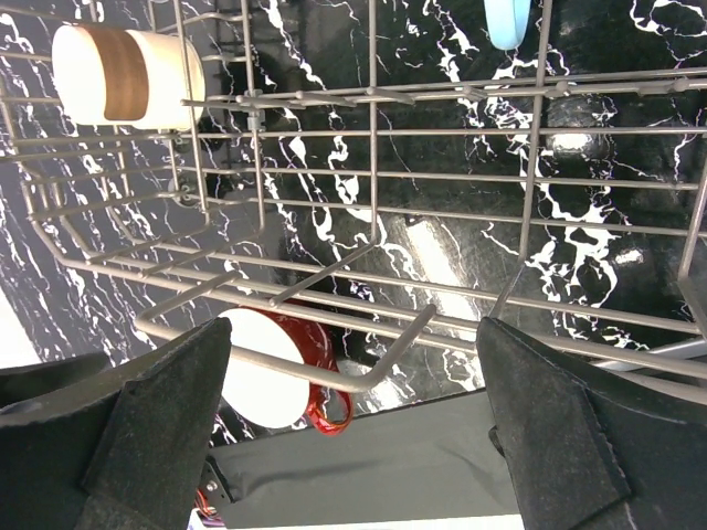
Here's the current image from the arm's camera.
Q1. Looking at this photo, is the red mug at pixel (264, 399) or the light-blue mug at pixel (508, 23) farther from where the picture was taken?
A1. red mug

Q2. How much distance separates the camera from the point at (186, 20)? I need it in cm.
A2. 39.5

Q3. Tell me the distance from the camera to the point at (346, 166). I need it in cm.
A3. 36.3

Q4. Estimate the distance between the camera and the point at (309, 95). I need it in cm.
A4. 32.8

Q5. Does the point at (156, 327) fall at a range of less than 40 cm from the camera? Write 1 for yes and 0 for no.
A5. 1

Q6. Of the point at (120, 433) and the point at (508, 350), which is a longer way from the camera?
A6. point at (508, 350)

